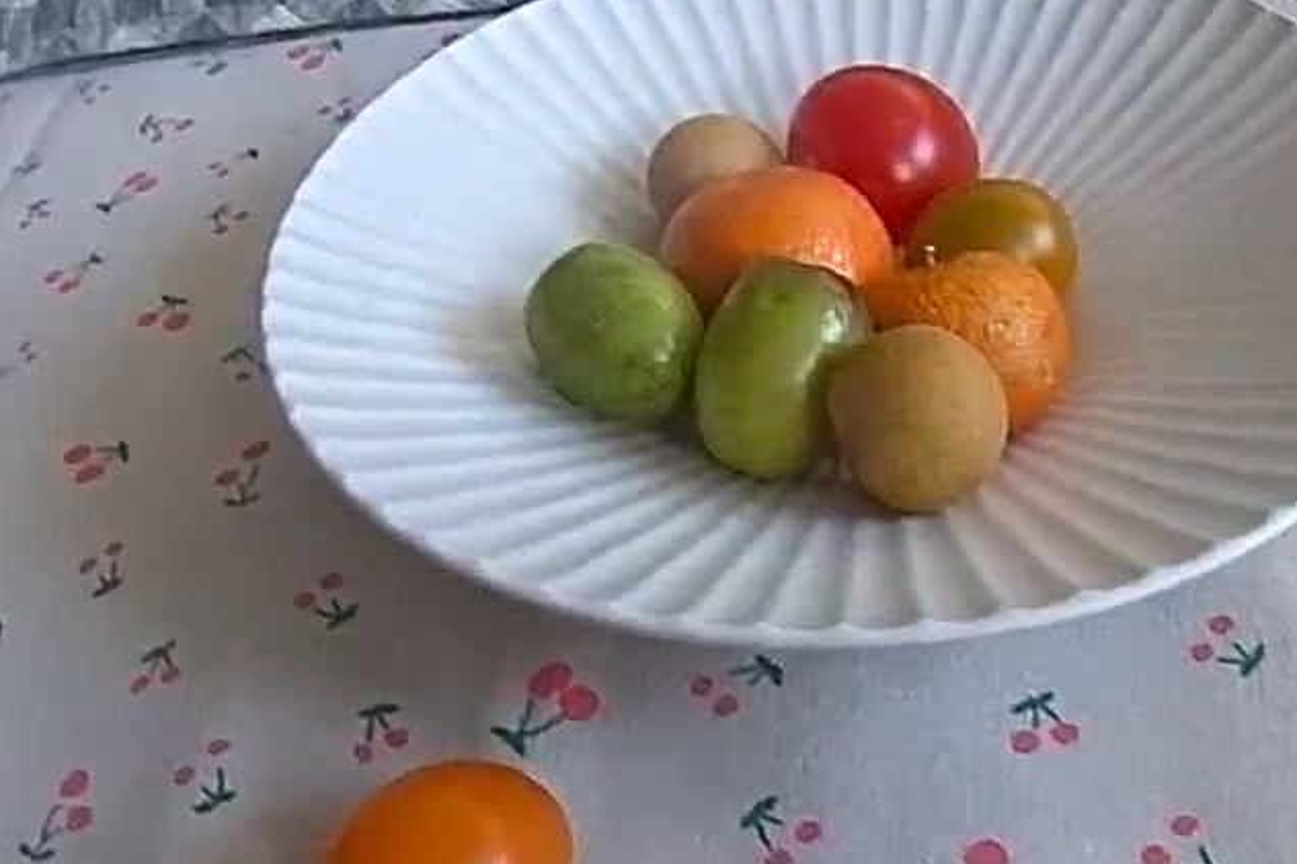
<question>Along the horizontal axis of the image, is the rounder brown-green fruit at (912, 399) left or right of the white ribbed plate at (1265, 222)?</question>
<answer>Left.</answer>
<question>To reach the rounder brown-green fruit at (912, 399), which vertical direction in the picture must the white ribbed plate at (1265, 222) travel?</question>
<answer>Down.</answer>
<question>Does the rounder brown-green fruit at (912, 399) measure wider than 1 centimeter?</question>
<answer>Yes.</answer>
